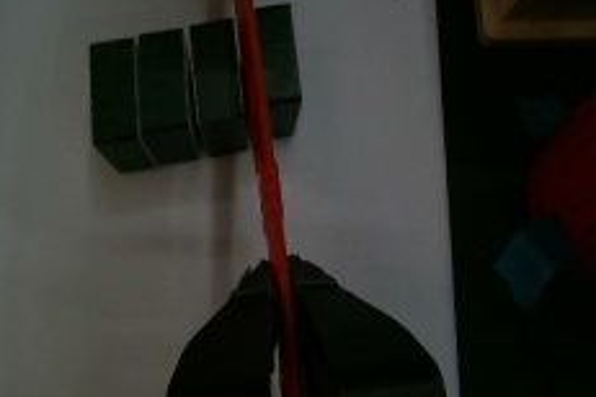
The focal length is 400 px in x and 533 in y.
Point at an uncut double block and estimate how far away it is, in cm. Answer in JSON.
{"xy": [114, 135], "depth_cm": 16.9}
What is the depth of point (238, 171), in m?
0.203
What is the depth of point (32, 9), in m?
0.213
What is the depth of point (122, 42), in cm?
17.4
